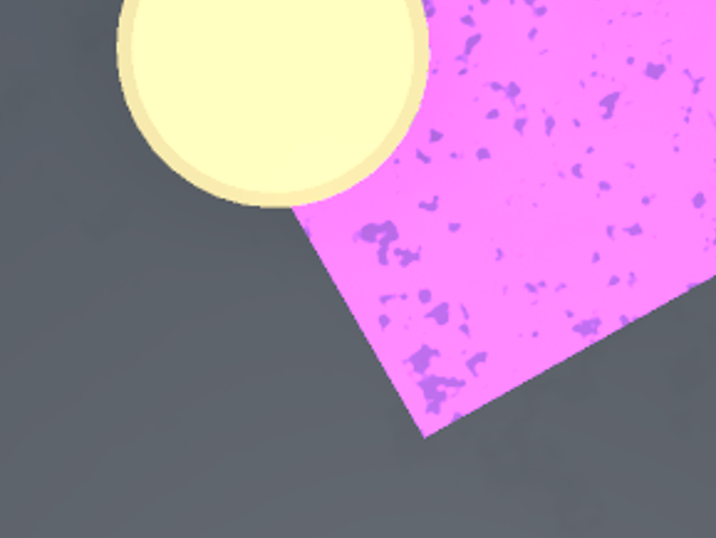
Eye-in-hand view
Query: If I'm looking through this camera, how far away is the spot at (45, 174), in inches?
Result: About 18.4 inches
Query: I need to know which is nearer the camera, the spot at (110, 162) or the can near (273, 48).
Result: The can near (273, 48)
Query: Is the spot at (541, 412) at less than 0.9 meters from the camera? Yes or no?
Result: Yes
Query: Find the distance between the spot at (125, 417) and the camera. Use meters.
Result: About 0.481 meters
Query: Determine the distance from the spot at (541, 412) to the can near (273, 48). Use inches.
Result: About 7.1 inches
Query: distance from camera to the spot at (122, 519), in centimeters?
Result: About 48.6 centimeters
